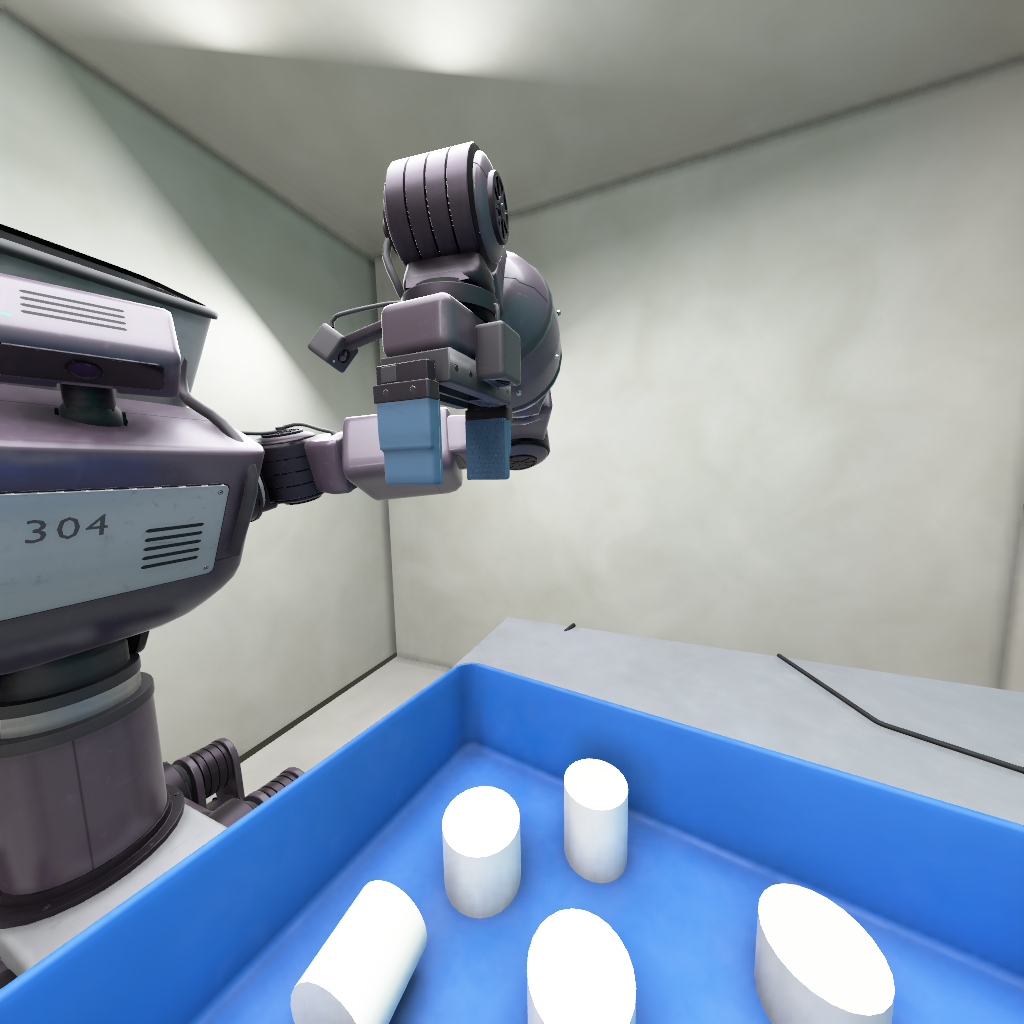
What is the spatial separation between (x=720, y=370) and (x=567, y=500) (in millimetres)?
806

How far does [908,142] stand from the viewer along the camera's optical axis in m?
1.213

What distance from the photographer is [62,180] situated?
3.407 feet

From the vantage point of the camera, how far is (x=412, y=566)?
2.184m

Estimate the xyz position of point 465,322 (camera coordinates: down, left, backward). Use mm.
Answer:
(-121, 30, -241)

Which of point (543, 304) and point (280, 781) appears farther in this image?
point (280, 781)

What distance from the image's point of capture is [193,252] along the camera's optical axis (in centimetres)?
132.2

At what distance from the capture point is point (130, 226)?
1169mm

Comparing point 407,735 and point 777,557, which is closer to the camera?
point 407,735

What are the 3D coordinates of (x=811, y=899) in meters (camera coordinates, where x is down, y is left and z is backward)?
(0.275, -0.212, -0.268)

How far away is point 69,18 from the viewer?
0.962 meters

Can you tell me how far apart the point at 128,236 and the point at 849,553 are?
2.629 metres

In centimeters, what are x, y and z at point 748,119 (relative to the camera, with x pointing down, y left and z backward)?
(-132.9, -80.1, -128.0)

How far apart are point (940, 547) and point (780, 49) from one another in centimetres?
160.5

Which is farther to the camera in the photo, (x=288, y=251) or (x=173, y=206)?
(x=288, y=251)

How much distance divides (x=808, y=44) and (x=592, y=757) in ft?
6.077

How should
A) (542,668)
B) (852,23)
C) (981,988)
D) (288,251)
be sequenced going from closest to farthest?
(981,988)
(542,668)
(852,23)
(288,251)

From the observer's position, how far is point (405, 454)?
0.232 meters

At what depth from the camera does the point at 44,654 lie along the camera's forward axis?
40.9 cm

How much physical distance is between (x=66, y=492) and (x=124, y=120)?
1610mm

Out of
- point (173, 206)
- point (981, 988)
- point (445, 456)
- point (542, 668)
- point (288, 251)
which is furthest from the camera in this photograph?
point (288, 251)

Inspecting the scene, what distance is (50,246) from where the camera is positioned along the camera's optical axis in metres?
0.526

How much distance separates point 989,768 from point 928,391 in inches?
53.00
